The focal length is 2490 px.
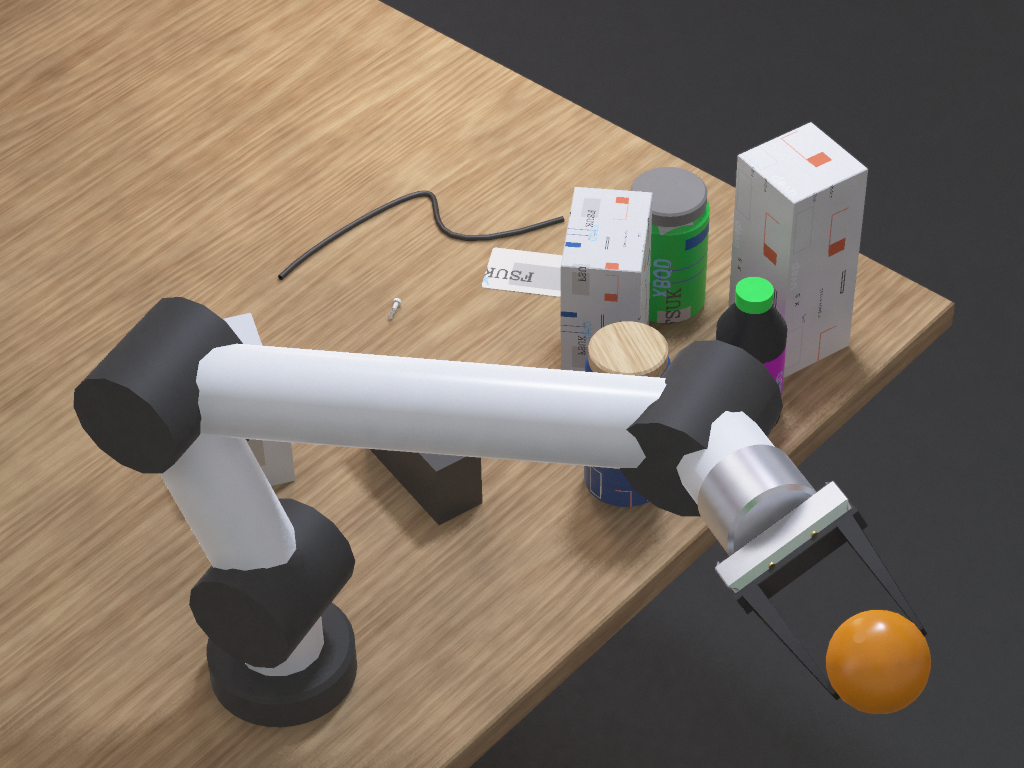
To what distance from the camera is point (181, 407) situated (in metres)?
1.69

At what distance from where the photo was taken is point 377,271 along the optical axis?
221.7 cm

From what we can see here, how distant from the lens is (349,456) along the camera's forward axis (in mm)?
2054

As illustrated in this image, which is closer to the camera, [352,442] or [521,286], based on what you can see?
[352,442]

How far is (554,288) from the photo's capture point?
7.204ft

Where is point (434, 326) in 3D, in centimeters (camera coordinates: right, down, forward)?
(-6.7, -5.0, 216.5)

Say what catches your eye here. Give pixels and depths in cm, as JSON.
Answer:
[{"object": "card", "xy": [524, 272], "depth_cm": 221.2}, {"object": "jar", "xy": [676, 242], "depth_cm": 209.0}]

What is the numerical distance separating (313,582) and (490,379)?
0.693ft

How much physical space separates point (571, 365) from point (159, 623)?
1.315ft

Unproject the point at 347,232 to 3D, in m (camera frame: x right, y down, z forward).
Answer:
(-0.149, -0.137, 2.255)

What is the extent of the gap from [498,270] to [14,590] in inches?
20.79

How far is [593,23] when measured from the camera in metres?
3.63

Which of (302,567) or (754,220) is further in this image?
(754,220)

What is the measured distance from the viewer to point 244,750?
1.84m

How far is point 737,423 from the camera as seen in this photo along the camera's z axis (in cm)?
168.7

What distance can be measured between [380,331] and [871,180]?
4.487ft

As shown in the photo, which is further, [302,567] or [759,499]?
[302,567]

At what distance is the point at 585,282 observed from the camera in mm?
1992
